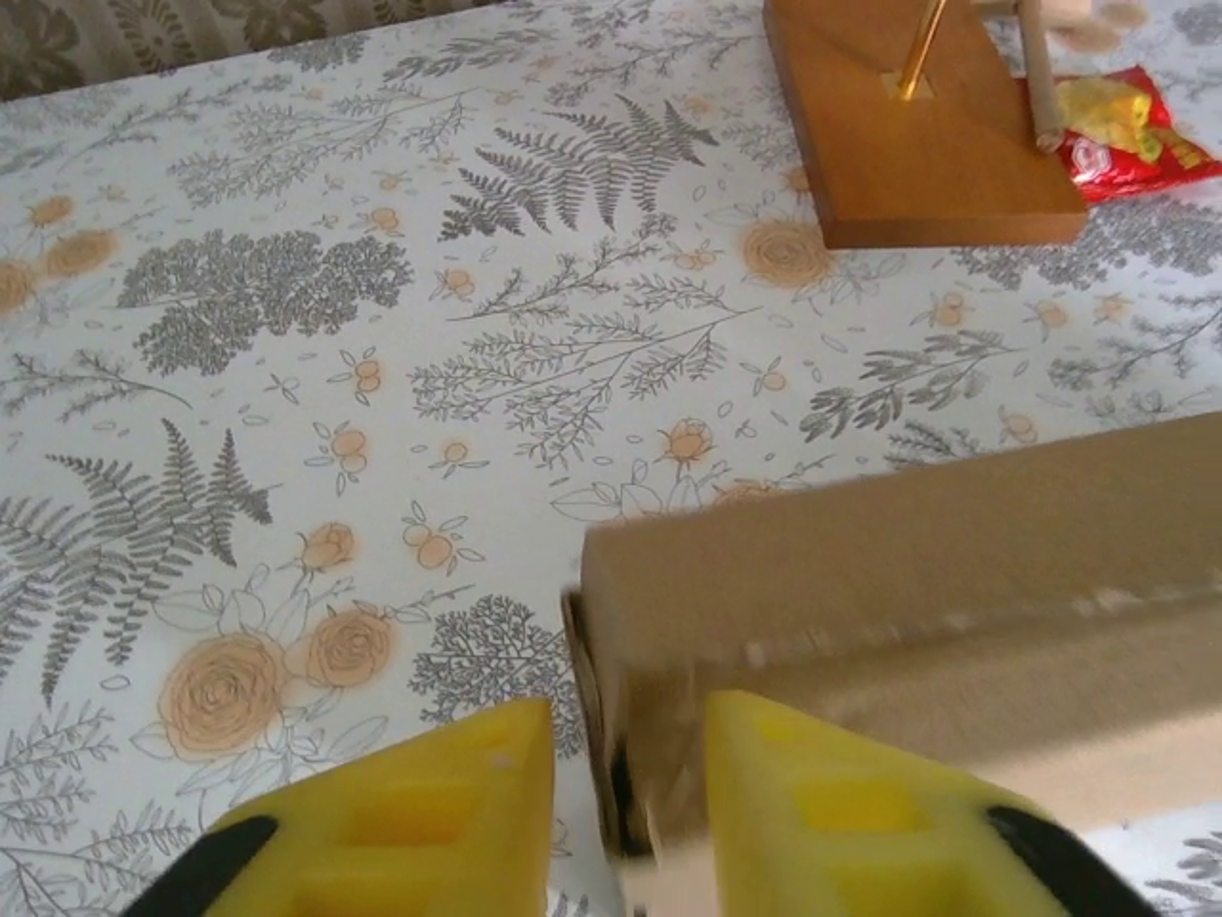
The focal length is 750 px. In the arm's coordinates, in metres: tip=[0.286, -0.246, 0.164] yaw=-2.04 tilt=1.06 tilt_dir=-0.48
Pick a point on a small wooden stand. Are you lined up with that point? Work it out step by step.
Small wooden stand: pixel (936, 167)
Going straight down, the gripper lands at: (621, 868)
Offset right in the image ≈ 0.154 m
Offset up in the image ≈ 0.295 m
Image right, in the arm's axes = (cos(yaw), sin(yaw)) = (cos(-2.04), sin(-2.04)) = (-0.452, -0.892)
Image up, in the arm's axes = (-sin(yaw), cos(yaw)) = (0.892, -0.452)
Move = offset right · image right + offset up · image up = 0.154 · (-0.452, -0.892) + 0.295 · (0.892, -0.452) = (0.194, -0.271) m
Goal = tip + move = (0.286, -0.246) + (0.194, -0.271) = (0.480, -0.517) m
Distance to move = √(0.194² + (-0.271)²) = 0.333 m
Lined up (within 0.02 m)? 0.333 ≥ 0.02, so no
